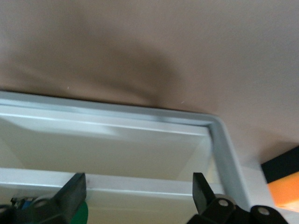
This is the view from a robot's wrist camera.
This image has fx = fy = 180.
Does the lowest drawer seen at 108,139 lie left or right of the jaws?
That's left.

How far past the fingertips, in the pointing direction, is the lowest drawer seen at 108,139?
Looks like 5.0cm.

